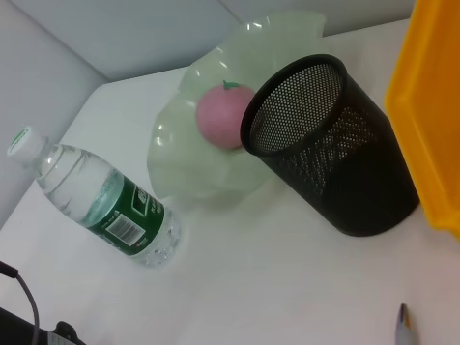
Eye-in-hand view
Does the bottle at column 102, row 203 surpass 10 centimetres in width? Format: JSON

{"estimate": false}

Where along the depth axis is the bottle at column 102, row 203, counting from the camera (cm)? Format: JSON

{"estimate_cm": 51.3}

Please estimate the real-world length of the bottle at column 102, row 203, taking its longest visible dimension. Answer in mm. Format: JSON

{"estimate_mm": 181}

